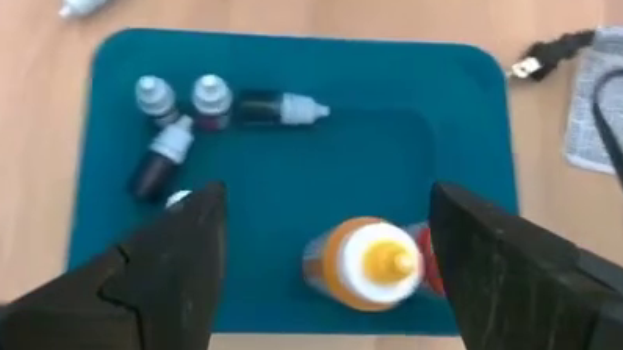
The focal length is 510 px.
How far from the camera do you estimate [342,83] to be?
0.261 meters

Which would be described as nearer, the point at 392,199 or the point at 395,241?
the point at 395,241

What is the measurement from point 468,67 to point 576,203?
0.378ft

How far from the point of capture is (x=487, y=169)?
244mm

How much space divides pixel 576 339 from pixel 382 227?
0.113m

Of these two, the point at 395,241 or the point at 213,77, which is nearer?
the point at 395,241

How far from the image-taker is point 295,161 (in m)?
0.277

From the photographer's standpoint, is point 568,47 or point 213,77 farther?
point 568,47

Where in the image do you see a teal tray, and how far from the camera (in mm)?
(296, 191), 274 mm

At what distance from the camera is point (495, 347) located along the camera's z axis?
8.5cm

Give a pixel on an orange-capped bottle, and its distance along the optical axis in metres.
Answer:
(362, 263), 0.176 metres

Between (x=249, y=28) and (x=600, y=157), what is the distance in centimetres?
21.5

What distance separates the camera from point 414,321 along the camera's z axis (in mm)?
232

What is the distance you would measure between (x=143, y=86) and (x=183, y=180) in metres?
0.060

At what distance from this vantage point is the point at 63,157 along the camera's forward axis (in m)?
0.265

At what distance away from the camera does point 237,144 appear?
10.81 inches

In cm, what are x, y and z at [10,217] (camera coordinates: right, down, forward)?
(-15.5, 2.2, 25.5)

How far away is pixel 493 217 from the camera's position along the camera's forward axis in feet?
0.291

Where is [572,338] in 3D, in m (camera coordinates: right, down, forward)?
(0.032, 0.020, 0.066)
